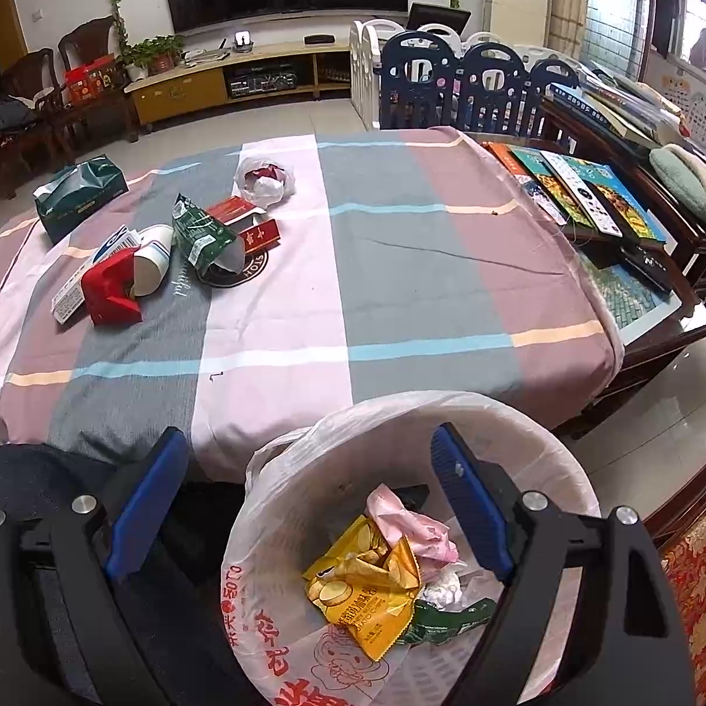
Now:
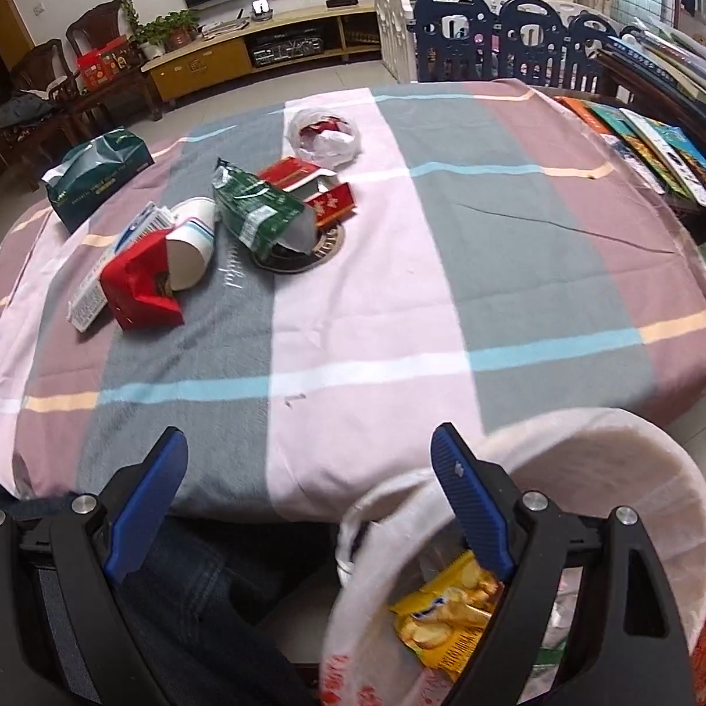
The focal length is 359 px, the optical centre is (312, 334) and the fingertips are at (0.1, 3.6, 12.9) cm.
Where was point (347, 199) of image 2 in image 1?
[273, 232]
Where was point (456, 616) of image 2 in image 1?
[349, 570]
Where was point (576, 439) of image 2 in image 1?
[427, 413]
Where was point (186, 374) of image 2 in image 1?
[140, 357]
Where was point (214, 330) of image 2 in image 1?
[164, 326]
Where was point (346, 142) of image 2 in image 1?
[276, 187]
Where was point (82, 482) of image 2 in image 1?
[53, 438]
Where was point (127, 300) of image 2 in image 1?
[100, 300]
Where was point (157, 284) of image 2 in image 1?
[124, 289]
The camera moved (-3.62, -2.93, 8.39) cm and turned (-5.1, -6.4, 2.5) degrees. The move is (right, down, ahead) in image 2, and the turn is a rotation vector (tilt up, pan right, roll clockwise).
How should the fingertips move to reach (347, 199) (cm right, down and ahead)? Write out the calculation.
Match in image 1: (273, 232)
Lens distortion: too large to triangulate
Depth by eye ≈ 29.1 cm
Right of the camera ≈ 3.0 cm
Down from the camera ≈ -11.6 cm
Offset = (right, down, depth) - fingertips = (3.0, -11.6, 29.1) - (0.1, 3.6, 12.9) = (2.9, -15.2, 16.2) cm
Between the fingers? no
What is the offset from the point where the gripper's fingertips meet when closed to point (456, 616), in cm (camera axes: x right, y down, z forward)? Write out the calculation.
Match in image 1: (349, 570)
Lens distortion: too large to triangulate
Depth by eye ≈ 19.1 cm
Right of the camera ≈ 10.8 cm
Down from the camera ≈ 21.2 cm
Offset = (right, down, depth) - fingertips = (10.8, 21.2, 19.1) - (0.1, 3.6, 12.9) = (10.7, 17.6, 6.2) cm
Between the fingers? no
